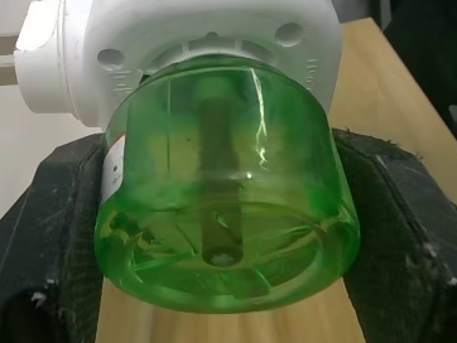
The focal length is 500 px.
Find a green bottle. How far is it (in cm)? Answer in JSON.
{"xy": [227, 217], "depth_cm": 6.9}
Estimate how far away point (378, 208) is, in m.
0.071
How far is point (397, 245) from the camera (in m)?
0.067
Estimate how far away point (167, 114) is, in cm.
7.6
